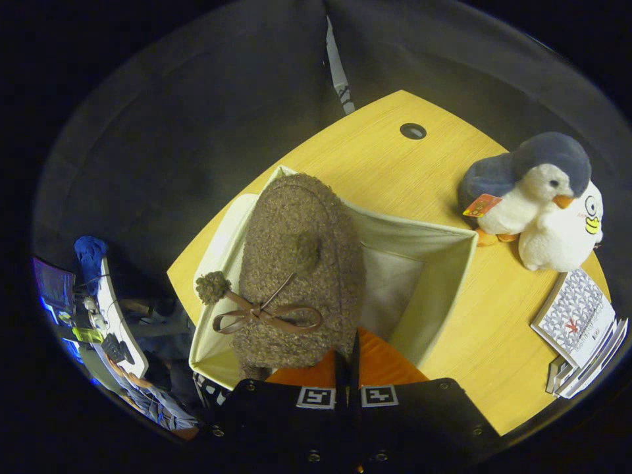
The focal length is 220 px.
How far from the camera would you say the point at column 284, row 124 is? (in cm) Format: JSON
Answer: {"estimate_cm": 69.1}
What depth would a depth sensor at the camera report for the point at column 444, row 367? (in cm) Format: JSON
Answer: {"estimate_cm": 23.1}
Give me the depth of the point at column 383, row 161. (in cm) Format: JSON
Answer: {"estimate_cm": 35.6}
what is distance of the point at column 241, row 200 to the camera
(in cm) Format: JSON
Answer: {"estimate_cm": 39.8}
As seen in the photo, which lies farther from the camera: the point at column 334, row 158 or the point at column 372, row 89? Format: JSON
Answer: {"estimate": "point at column 372, row 89"}
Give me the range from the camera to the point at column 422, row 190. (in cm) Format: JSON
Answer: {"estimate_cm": 32.2}
